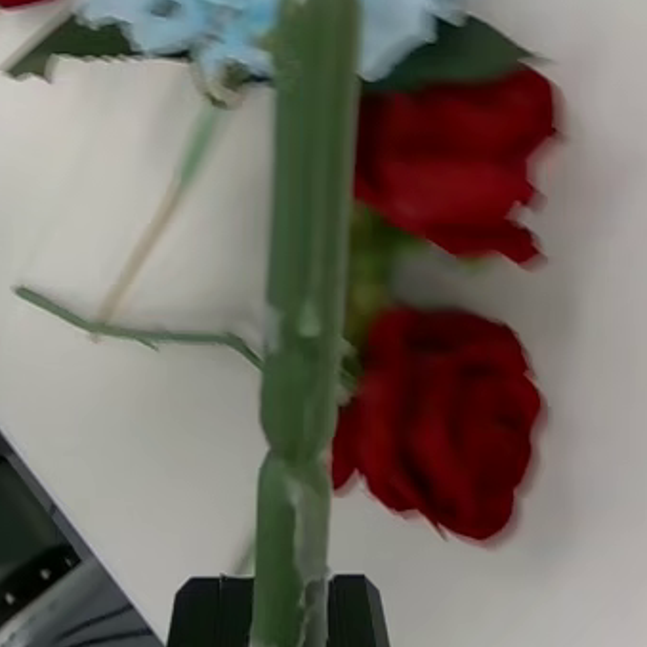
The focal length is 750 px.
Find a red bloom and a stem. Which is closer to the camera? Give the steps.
Red bloom: pixel (449, 420), depth ≈ 25.2 cm
Stem: pixel (153, 340), depth ≈ 40.2 cm
Depths: 25.2 < 40.2
Closer: red bloom
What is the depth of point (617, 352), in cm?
27.9
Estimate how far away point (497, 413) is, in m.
0.263
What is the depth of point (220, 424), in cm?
38.3
